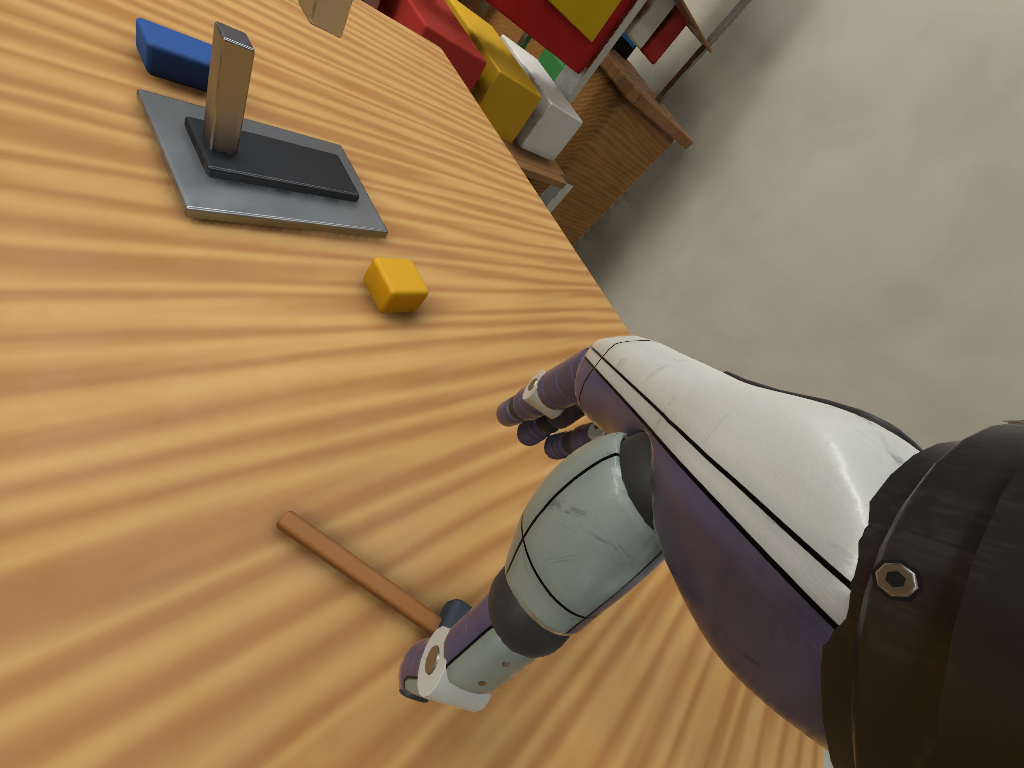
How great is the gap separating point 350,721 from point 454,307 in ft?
1.068

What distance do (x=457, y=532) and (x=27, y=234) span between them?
0.989ft

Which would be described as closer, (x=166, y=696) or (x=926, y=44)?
(x=166, y=696)

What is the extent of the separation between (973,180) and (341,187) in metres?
2.564

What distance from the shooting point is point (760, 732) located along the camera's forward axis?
1.203 feet

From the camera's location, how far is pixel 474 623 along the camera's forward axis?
0.331ft

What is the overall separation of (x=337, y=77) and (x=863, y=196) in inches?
94.72

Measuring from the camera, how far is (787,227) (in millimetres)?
2075

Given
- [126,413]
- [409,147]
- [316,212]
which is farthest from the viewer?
[409,147]

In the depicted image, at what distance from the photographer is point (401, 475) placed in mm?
276

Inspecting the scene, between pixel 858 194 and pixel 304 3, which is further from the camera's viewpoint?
pixel 858 194

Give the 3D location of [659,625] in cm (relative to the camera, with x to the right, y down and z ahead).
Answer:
(13.5, 22.0, 35.6)

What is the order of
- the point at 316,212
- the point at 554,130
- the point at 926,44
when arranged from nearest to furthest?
the point at 316,212 → the point at 554,130 → the point at 926,44

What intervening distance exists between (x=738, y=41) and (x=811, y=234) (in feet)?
3.589

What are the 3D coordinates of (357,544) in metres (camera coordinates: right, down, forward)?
(-0.094, 0.097, 0.236)

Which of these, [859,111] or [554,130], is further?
[859,111]

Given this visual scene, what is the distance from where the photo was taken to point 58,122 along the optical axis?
254mm

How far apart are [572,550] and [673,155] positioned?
2846mm

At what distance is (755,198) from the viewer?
2.140 meters

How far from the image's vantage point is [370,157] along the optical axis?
0.448m

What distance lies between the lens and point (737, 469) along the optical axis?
0.195ft

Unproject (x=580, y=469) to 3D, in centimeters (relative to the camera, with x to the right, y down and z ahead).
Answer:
(1.5, 1.8, 8.4)

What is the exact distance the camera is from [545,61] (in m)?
1.767
